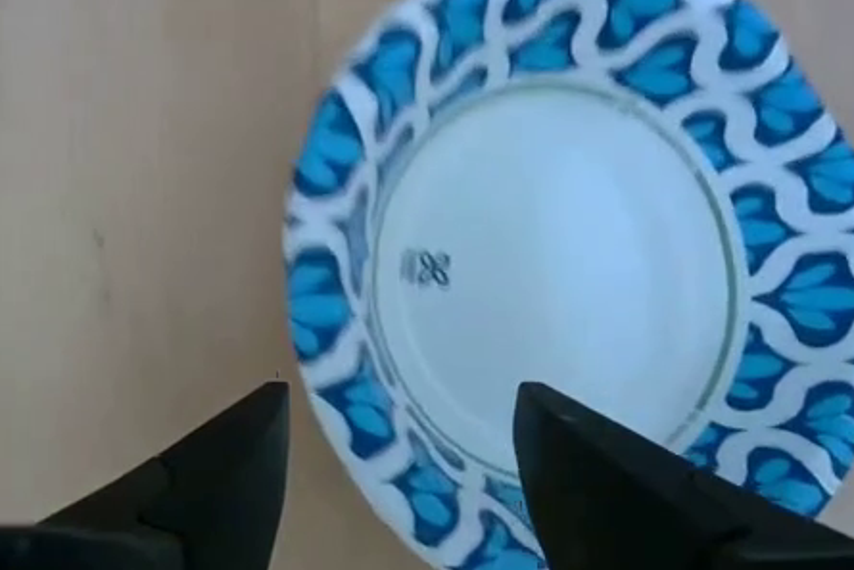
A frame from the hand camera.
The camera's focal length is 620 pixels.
### Tell me the horizontal and vertical moves to align the end effector with the blue-and-white patterned paper bowl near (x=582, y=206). (in cm) Leave out the unit. Positive means right and down.
7.0, -1.4

